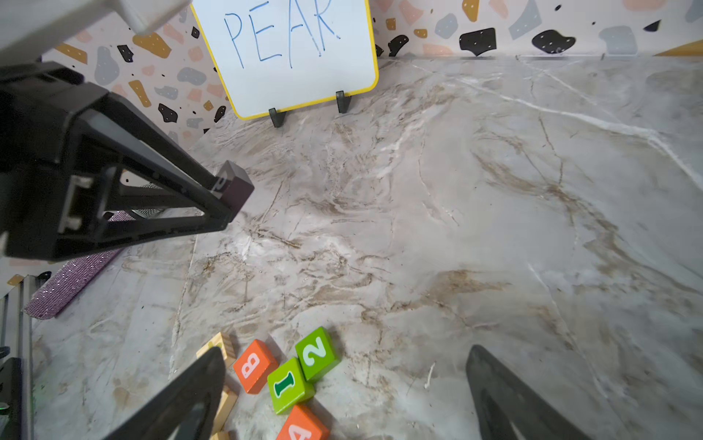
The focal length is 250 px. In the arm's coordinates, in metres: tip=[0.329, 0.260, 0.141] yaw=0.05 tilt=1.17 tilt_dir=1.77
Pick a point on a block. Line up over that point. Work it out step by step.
Block: pixel (255, 364)
Going straight down, the gripper lands at: (400, 395)
Gap right in the image ≈ -0.126 m
Gap up in the image ≈ 0.023 m
Image right, in the arm's axes = (cos(yaw), sin(yaw)) = (cos(0.05), sin(0.05)) = (0.999, 0.050)
Image up, in the arm's axes = (-sin(yaw), cos(yaw)) = (-0.050, 0.999)
Move = gap right · image right + gap up · image up = -0.126 · (0.999, 0.050) + 0.023 · (-0.050, 0.999) = (-0.127, 0.017) m
Target = tip + move = (0.329, 0.260) + (-0.127, 0.017) = (0.202, 0.277) m
Distance to move = √((-0.127)² + 0.017²) = 0.128 m
Lined up before the move (within 0.02 m)? 0.128 ≥ 0.02, so no
